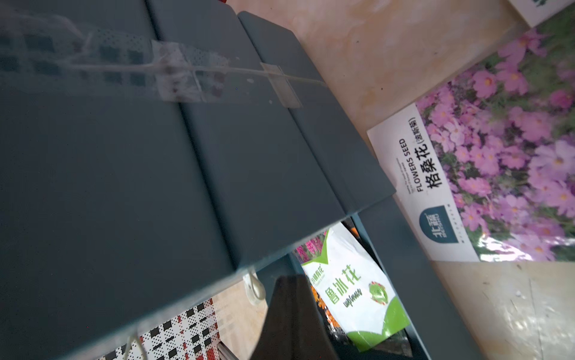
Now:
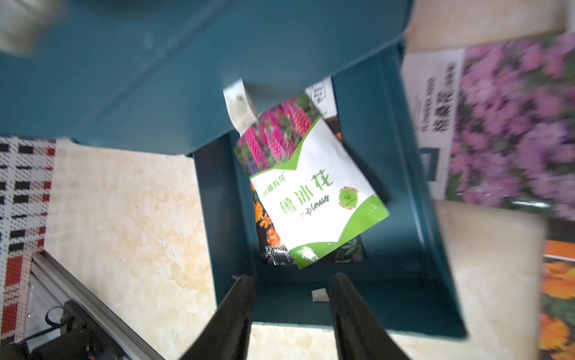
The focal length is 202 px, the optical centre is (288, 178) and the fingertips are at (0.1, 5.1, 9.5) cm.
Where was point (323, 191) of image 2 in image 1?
[354, 284]
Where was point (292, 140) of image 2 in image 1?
[318, 238]
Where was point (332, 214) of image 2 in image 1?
[369, 308]
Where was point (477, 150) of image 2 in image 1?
[484, 197]
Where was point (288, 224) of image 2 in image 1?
[338, 310]
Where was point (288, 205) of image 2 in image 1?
[332, 294]
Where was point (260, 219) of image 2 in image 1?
[317, 300]
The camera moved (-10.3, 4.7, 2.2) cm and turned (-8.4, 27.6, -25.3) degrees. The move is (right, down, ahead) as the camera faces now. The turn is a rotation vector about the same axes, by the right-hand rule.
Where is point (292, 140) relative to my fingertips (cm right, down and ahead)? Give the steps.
In image 1: (318, 238)
Lens distortion: small
Without the rotation = (318, 238) rotated by (8.4, -27.6, 25.3) degrees = (198, 196)
Disparity in x = 198 - 292 = -94 px
Pixels from centre = 198 - 288 = -90 px
Depth = (focal length × move right - pixels from centre × move ahead) / disparity = (202 × (-10.3) - (-90) × 2.2) / (-94) = (-2080.6 - (-198)) / (-94) = -1882.6 / (-94) = 20.0 cm
Right of the camera ≈ 0.4 cm
Down from the camera ≈ -3.5 cm
From the fingertips = (right, down, depth) - fingertips = (0.4, -3.5, 20.0) - (0.1, 5.1, 9.5) = (0.3, -8.6, 10.5) cm
Would closing now pinch that exact spot? no
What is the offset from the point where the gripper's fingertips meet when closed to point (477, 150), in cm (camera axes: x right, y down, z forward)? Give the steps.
In image 1: (484, 197)
Lens distortion: small
Without the rotation = (484, 197) rotated by (8.4, -27.6, 25.3) degrees = (335, 210)
Disparity in x = 335 - 477 = -142 px
Pixels from centre = 335 - 288 = 47 px
Depth = (focal length × move right - pixels from centre × move ahead) / disparity = (202 × (-10.3) - 47 × 2.2) / (-142) = (-2080.6 - 103.4) / (-142) = -2184 / (-142) = 15.4 cm
Right of the camera ≈ 14.5 cm
Down from the camera ≈ -2.0 cm
From the fingertips = (right, down, depth) - fingertips = (14.5, -2.0, 15.4) - (0.1, 5.1, 9.5) = (14.4, -7.1, 5.9) cm
Would closing now pinch that exact spot? no
